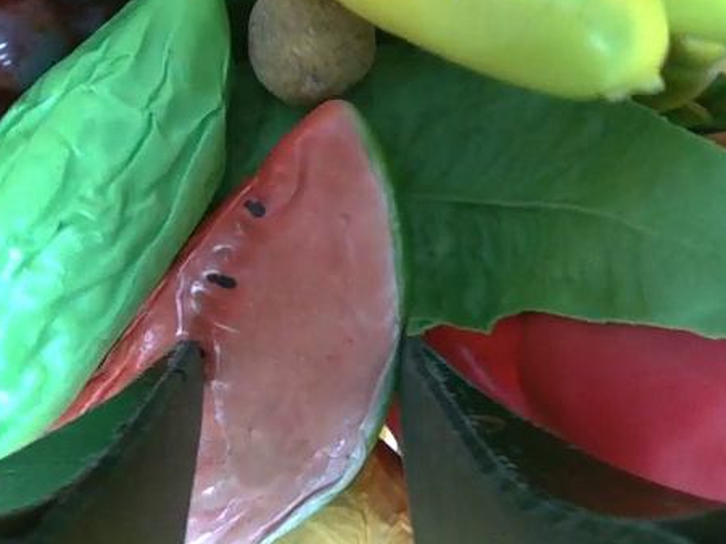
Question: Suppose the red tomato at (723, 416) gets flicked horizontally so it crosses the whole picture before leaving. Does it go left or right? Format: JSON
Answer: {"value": "left"}

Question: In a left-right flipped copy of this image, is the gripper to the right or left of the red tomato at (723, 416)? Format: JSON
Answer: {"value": "right"}

